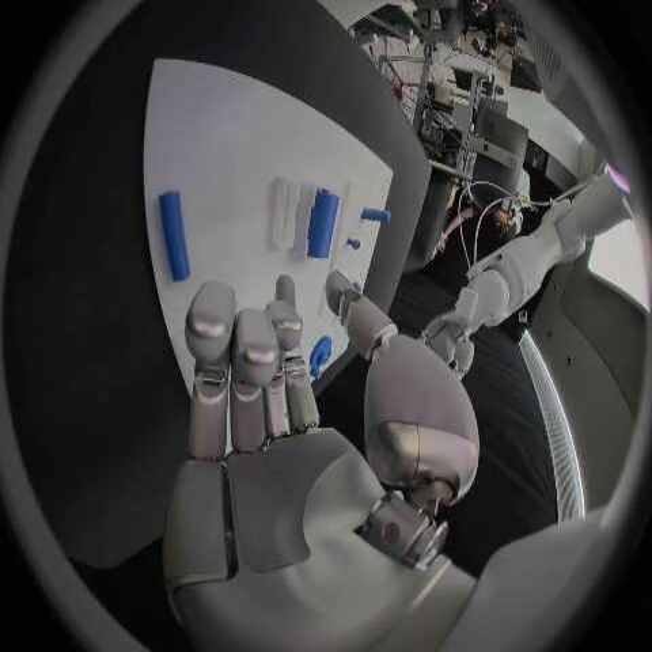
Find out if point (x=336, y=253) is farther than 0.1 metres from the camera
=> Yep
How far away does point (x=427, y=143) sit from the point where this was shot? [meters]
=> 0.863 metres
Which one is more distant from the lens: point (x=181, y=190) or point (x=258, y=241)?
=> Point (x=258, y=241)
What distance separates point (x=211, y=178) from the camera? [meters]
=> 0.102 metres
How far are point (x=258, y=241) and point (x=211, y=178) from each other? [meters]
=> 0.065 metres
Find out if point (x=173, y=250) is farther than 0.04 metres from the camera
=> Yep
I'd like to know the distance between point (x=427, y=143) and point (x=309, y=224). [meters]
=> 1.315 metres
